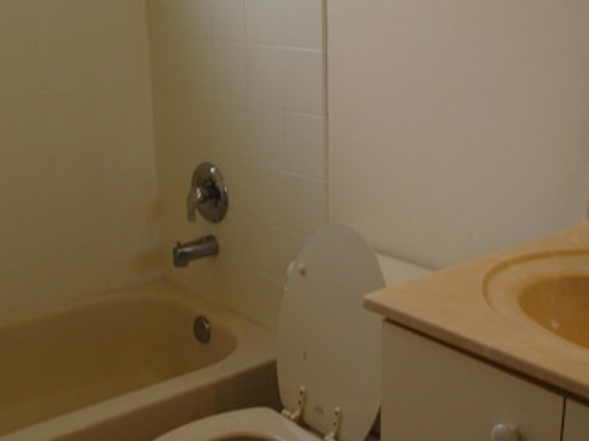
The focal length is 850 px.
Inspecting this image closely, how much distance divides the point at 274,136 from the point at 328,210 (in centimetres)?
26

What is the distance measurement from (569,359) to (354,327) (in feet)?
2.35

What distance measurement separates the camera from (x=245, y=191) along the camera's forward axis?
232 centimetres

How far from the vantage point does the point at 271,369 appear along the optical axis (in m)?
2.19

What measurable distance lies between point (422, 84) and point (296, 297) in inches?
20.6

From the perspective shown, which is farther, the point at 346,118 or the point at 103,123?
the point at 103,123

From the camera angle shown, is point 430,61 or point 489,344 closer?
point 489,344

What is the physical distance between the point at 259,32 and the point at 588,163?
98cm

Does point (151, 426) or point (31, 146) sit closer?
point (151, 426)

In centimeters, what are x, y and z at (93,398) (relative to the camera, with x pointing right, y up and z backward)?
(-62, -55, -258)

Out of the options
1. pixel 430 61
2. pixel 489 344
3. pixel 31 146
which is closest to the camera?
pixel 489 344

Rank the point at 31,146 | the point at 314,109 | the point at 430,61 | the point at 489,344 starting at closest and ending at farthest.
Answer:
the point at 489,344 < the point at 430,61 < the point at 314,109 < the point at 31,146

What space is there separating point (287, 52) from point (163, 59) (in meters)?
0.61

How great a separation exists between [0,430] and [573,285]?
5.79ft

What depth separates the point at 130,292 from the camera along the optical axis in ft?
8.76

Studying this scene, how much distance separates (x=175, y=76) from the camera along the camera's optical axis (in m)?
2.53

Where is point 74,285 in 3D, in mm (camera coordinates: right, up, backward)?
(-676, -202, -2605)

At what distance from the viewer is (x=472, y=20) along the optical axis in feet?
5.31

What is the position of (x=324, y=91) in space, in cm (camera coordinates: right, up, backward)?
(7, 30, -200)

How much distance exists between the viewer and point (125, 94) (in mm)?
2597

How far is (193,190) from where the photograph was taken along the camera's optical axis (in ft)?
7.97

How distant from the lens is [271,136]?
219cm

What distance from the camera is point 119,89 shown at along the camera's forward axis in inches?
102
